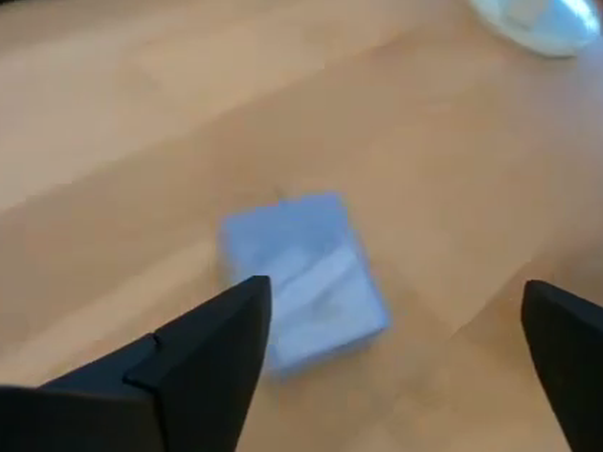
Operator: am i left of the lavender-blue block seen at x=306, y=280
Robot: No
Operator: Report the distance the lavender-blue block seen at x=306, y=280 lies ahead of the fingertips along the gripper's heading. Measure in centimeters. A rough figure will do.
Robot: Around 4 centimeters forward.
